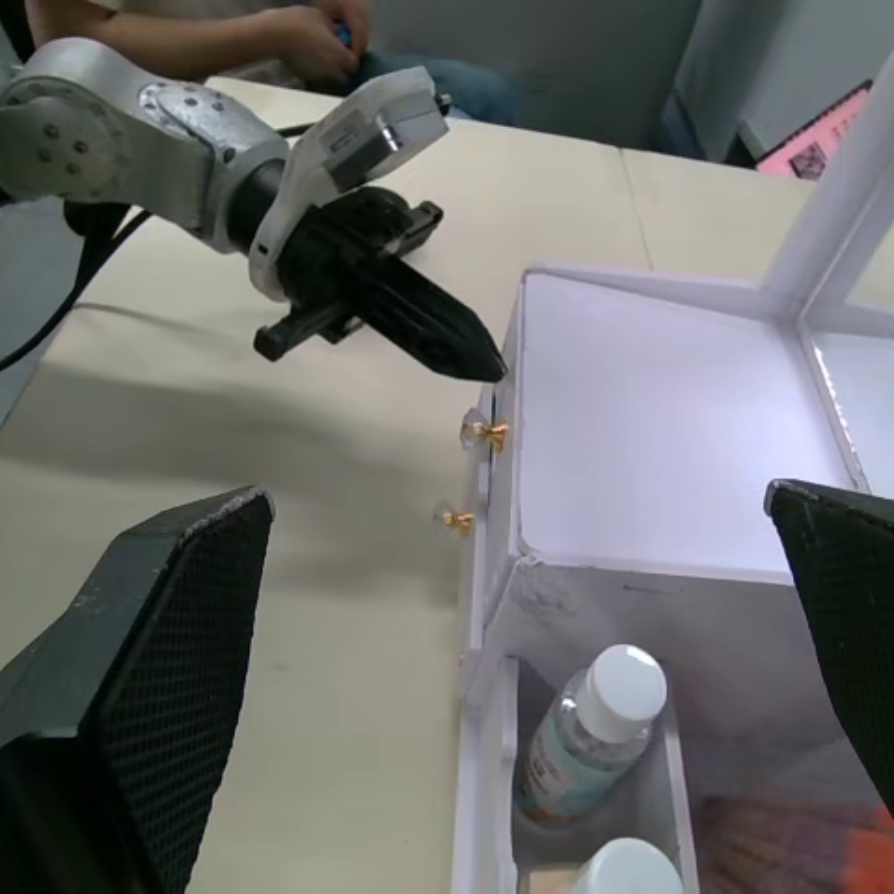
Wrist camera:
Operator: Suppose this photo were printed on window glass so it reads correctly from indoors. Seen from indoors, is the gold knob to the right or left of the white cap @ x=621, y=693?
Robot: left
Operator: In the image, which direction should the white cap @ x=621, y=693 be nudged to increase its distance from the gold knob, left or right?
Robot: right
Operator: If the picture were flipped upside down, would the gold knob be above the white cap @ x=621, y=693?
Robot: no
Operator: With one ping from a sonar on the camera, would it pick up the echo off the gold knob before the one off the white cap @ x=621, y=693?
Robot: no
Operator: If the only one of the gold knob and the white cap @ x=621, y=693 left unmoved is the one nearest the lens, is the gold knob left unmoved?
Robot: no
